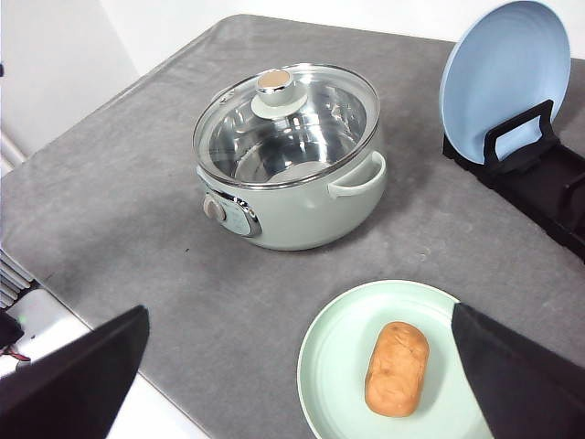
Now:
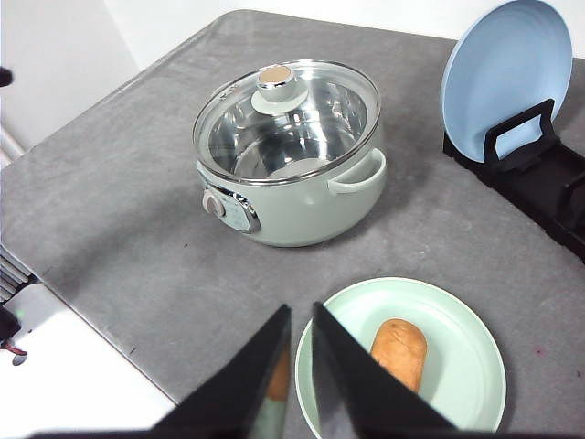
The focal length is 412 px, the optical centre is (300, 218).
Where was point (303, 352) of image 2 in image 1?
[305, 357]
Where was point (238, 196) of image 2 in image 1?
[238, 200]
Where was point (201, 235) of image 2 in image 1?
[202, 239]
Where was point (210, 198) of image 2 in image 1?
[211, 203]
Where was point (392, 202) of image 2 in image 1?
[393, 204]
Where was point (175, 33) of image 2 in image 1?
[174, 38]
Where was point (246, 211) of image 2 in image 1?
[247, 215]
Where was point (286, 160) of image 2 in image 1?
[286, 164]
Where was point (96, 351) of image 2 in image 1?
hidden
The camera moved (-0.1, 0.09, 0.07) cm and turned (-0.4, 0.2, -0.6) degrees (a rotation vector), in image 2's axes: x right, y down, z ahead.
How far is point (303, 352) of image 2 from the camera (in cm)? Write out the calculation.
In image 1: (305, 357)
Lens distortion: small
Corrected for the turn = (305, 357) rotated by (0.4, -0.2, 0.6) degrees = (302, 354)
Parallax in y = 354 - 352 = 2 px, too small to triangulate
Depth ~ 43.8 cm
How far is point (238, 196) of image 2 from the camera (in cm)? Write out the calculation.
In image 1: (238, 200)
Lens distortion: small
Corrected for the turn = (238, 200) rotated by (0.4, -0.2, 0.6) degrees = (237, 196)
Parallax in x = 237 - 238 = -1 px, too small to triangulate
Depth ~ 47.4 cm
